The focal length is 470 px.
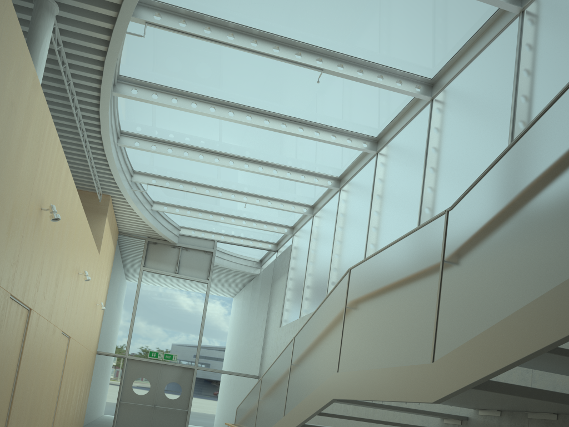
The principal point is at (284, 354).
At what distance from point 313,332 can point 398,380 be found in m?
2.10

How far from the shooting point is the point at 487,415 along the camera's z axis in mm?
4597

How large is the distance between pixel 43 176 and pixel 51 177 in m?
0.38

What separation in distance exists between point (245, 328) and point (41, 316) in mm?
8448

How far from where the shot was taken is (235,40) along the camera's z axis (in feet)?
19.7

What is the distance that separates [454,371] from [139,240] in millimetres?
12765

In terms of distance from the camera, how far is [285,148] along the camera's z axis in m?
8.97

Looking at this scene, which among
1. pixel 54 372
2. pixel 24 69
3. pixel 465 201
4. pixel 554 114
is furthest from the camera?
pixel 54 372

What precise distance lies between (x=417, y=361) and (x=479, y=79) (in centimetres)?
454

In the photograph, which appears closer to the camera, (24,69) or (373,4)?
(24,69)

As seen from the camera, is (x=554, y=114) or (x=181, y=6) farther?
(x=181, y=6)

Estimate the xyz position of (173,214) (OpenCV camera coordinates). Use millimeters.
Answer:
(-3096, -3903, 13117)

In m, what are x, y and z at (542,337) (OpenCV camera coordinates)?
(1.15, -0.08, 2.11)

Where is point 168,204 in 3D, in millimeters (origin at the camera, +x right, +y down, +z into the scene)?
(-3031, -3937, 12350)

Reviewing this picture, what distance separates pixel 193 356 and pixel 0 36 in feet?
35.1

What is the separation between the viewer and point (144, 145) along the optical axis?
8.98 m

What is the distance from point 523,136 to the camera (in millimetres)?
2468

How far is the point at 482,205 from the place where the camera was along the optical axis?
2.70 metres

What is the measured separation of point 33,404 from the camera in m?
6.72

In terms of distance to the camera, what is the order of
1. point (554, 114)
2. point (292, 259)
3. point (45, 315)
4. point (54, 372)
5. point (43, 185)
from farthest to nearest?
point (292, 259), point (54, 372), point (45, 315), point (43, 185), point (554, 114)

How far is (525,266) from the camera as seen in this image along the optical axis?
230cm

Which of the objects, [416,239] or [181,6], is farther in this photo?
[181,6]

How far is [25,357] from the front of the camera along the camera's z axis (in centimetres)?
586
